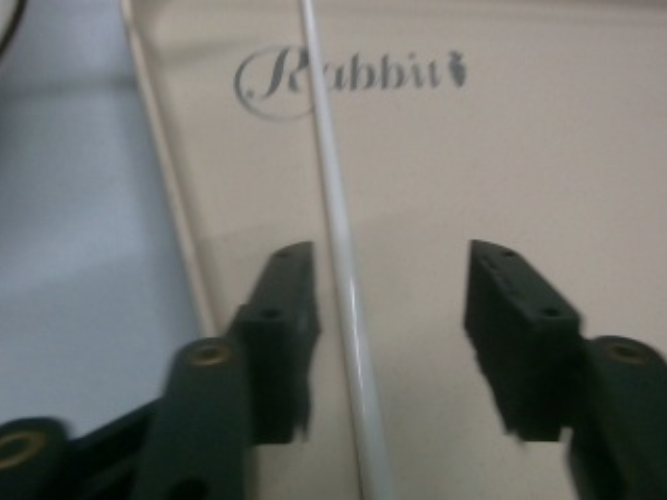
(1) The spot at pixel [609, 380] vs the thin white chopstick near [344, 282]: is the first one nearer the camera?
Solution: yep
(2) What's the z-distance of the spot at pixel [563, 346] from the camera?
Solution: 6.9 centimeters
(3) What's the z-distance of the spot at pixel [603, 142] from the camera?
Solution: 20.1 centimeters
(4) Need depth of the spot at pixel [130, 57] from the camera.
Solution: 14.2 centimeters
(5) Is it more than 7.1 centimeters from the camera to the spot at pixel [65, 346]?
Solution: yep
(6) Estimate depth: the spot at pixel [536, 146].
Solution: 18.5 centimeters
